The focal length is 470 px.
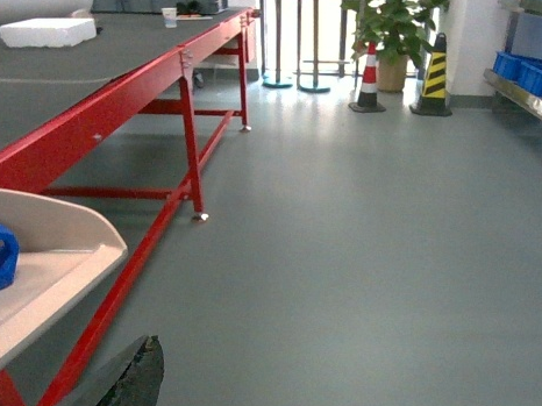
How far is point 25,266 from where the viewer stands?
0.346m

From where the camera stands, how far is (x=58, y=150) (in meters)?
1.032

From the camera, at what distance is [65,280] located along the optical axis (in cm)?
30.9

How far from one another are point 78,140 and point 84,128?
0.129ft

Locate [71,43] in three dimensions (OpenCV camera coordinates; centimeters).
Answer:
(-73.5, -58.8, 184.9)

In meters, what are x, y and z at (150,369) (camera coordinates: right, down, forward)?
(-0.025, 0.035, 0.097)

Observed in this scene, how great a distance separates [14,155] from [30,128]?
4.67 inches

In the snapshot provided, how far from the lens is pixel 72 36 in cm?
185.8

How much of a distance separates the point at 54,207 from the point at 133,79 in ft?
3.824

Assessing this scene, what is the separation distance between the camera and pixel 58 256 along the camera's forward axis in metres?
0.355

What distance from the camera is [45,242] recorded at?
1.181ft

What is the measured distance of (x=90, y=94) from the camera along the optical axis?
1223 millimetres

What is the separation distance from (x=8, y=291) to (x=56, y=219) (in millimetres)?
60

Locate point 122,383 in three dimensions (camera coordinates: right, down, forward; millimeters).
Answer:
(-26, 32, 83)

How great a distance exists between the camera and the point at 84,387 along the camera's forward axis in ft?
0.262

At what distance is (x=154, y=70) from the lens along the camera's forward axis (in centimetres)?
160.9
